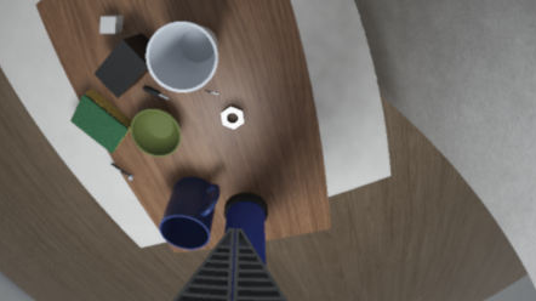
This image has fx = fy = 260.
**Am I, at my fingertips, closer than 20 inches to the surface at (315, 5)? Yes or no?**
Yes.

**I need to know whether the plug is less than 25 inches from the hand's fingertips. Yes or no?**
Yes.

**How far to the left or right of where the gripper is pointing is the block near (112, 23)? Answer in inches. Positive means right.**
-7.4

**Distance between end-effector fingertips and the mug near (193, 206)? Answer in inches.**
11.7

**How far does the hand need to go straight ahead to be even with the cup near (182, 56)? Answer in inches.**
11.4

